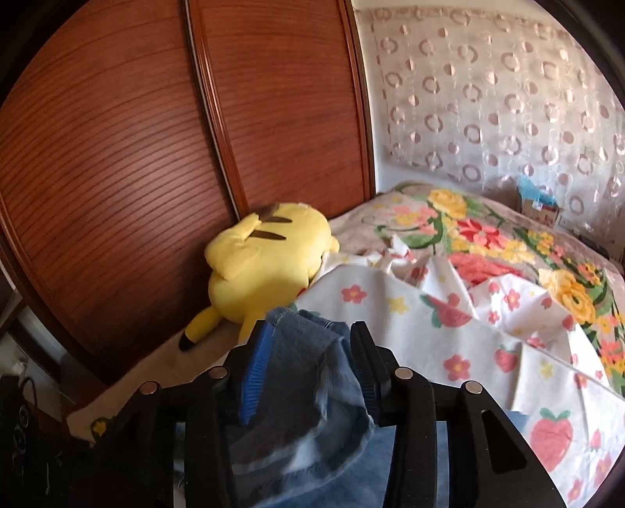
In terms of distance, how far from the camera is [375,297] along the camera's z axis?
0.366 meters

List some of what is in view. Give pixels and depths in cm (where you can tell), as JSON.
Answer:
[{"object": "curtain", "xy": [488, 97], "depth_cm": 103.2}, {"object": "wooden sliding doors", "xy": [156, 136], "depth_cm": 48.1}, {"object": "bed", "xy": [527, 332]}, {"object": "yellow plush toy", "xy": [265, 262], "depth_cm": 57.3}, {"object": "denim", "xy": [312, 371]}]

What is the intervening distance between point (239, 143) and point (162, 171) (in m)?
0.239

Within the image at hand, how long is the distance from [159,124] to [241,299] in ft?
1.659

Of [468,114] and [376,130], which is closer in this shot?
[468,114]

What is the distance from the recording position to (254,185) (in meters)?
0.731

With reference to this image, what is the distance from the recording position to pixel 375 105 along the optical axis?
168.1 cm

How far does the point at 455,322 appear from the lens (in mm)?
296

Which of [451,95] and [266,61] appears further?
[451,95]

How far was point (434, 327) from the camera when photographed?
11.84 inches

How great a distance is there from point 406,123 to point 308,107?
1.300m

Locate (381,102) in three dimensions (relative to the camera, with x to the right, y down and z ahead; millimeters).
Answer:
(582, -1353, 1635)

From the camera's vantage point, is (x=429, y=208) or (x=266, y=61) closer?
(x=266, y=61)

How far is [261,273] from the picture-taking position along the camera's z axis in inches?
21.48

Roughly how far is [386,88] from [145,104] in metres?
1.818

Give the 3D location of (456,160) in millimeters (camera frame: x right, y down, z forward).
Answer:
(1118, -815, 1515)

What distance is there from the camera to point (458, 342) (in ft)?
0.894

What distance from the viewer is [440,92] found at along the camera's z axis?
126.3 cm
